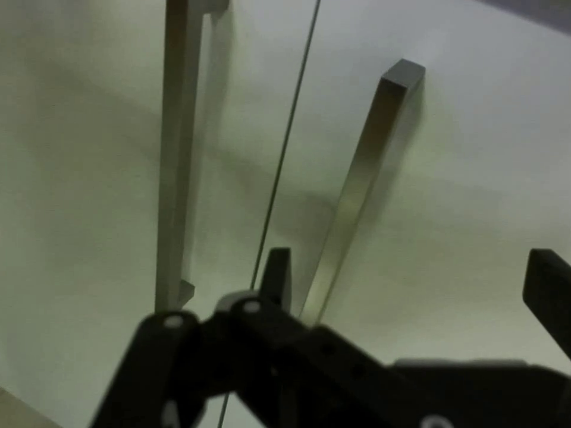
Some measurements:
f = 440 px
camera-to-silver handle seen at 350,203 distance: 21.3 cm
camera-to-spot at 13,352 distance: 65.9 cm
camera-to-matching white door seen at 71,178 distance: 36.9 cm
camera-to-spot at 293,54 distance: 22.2 cm
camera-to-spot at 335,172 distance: 24.6 cm
